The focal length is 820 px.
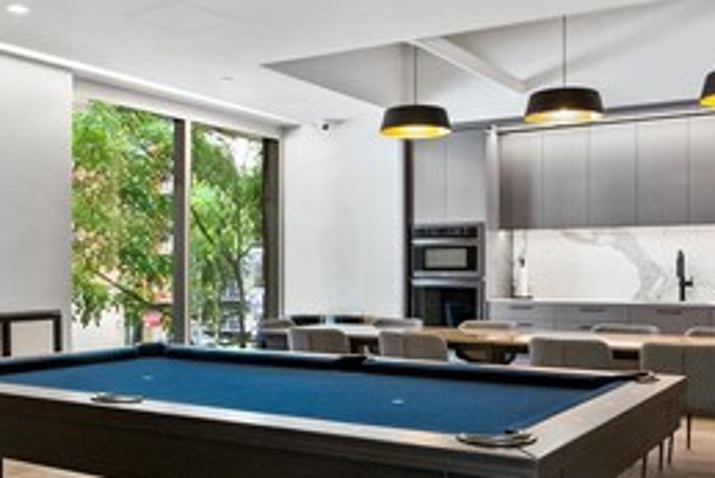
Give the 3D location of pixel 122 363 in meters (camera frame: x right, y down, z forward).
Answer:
(-1.05, 0.56, 3.68)

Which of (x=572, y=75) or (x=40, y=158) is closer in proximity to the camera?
(x=40, y=158)

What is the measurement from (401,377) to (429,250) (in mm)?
5138

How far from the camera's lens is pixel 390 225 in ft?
27.9

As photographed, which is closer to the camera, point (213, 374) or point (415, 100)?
point (213, 374)

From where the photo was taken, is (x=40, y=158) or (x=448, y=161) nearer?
(x=40, y=158)

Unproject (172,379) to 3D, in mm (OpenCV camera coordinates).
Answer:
(-704, 542, 3140)

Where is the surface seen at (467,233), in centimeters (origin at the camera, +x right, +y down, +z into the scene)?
(109, -4, 805)

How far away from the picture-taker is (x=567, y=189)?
7778 millimetres

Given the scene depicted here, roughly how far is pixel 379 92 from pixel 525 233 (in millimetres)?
2054

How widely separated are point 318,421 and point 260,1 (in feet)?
11.0

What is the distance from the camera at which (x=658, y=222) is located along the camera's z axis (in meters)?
7.30

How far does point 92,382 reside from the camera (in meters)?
3.09

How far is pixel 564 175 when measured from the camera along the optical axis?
780cm

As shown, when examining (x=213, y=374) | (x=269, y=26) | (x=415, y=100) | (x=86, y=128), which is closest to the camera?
(x=213, y=374)

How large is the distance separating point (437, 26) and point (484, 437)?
3.99 meters

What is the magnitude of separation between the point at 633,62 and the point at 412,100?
7.07ft

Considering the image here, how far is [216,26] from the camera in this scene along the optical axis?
536 centimetres

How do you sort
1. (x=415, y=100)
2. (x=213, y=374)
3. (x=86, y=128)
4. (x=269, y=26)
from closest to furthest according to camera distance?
1. (x=213, y=374)
2. (x=269, y=26)
3. (x=86, y=128)
4. (x=415, y=100)

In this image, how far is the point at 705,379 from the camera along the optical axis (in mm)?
4544

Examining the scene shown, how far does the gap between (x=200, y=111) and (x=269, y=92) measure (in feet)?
2.82

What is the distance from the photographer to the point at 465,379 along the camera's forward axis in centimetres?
302

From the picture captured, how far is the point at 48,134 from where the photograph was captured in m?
6.27
